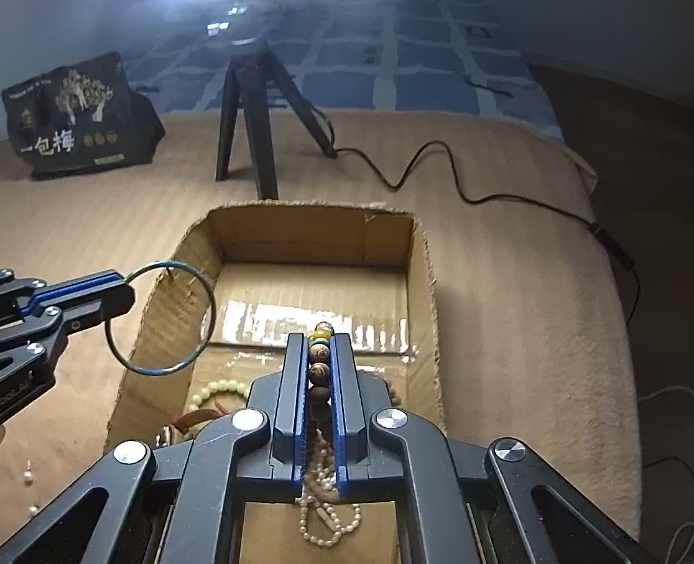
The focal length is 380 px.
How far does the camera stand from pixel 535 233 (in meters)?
0.329

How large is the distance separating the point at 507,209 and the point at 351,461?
1.085ft

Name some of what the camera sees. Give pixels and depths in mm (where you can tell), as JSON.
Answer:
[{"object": "thin dark bangle", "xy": [161, 321]}, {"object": "brown wooden bead necklace", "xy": [320, 370]}, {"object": "pearl strand", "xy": [326, 517]}, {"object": "open cardboard box", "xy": [314, 221], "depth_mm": 280}, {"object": "dark snack bag", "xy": [78, 125], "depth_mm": 368}, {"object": "black tripod", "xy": [252, 125], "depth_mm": 285}]

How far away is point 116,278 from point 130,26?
1057mm

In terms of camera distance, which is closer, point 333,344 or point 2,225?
point 333,344

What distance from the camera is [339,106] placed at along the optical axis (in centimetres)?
48.2

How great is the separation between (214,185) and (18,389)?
0.325 meters

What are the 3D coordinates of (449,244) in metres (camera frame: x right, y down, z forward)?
(0.089, -0.031, 0.323)

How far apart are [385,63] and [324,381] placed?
612mm

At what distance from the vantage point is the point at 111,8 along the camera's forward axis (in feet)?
2.223

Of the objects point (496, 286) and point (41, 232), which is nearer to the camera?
point (496, 286)

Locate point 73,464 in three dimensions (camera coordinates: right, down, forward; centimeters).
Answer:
(-20.5, 14.8, 21.4)

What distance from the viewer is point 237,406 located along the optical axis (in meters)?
0.244

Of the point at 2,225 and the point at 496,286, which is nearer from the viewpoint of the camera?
the point at 496,286

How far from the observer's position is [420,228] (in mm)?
252

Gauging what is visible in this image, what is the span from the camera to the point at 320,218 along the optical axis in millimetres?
277

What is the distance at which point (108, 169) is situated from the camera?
41.8 cm

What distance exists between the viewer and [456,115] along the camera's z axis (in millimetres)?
441
